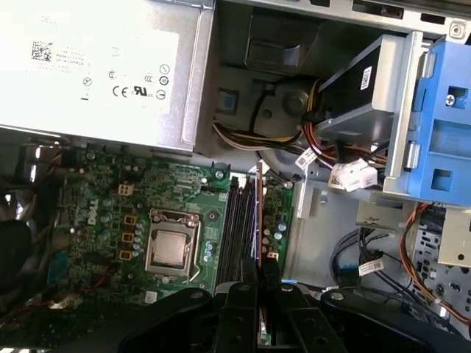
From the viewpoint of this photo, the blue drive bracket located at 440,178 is 153 millimetres away.
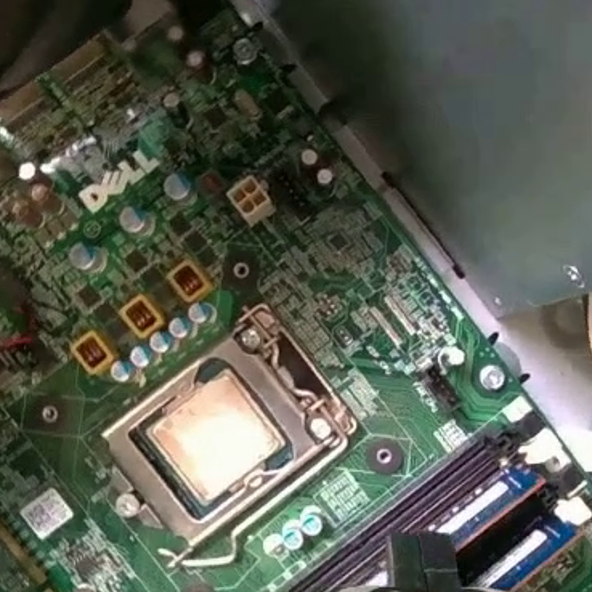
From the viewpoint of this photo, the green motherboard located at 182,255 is 201 millimetres away.
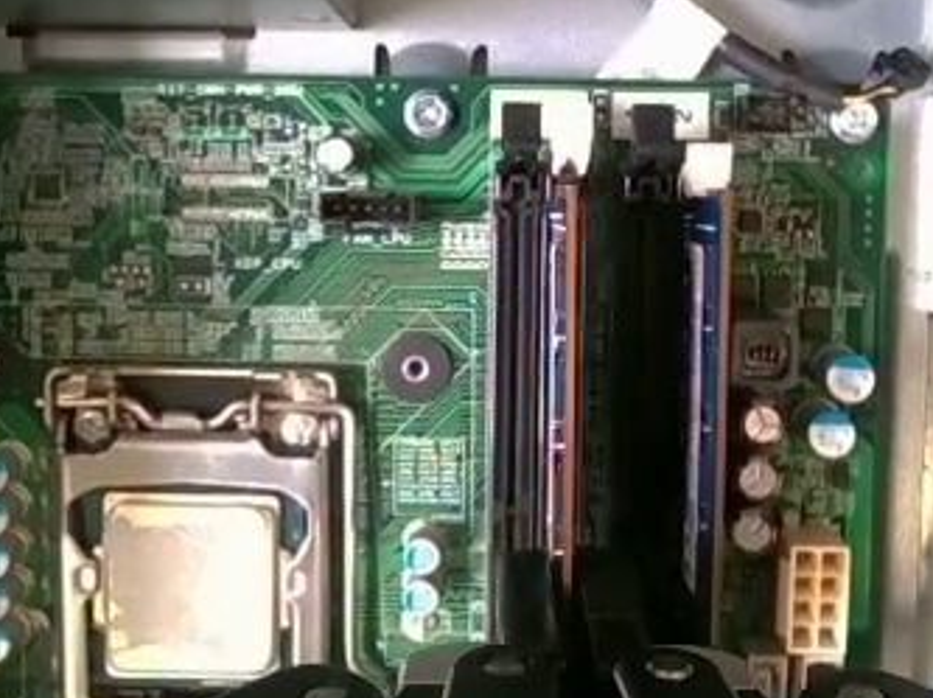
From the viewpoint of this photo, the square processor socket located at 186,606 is 190 millimetres away.
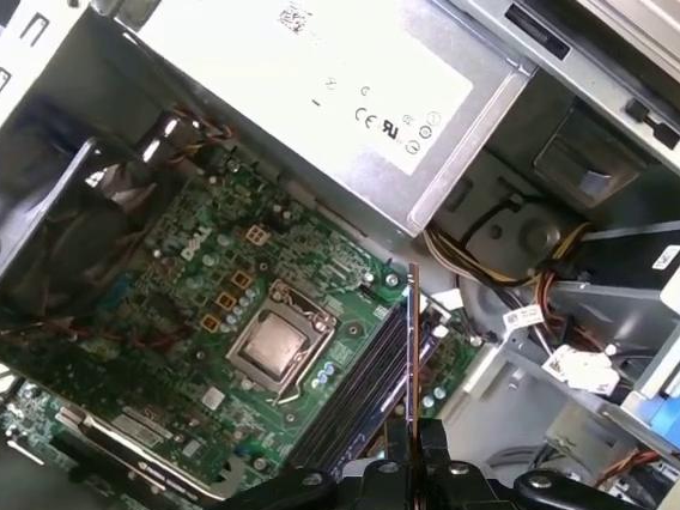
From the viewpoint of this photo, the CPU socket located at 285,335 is 321 millimetres away.
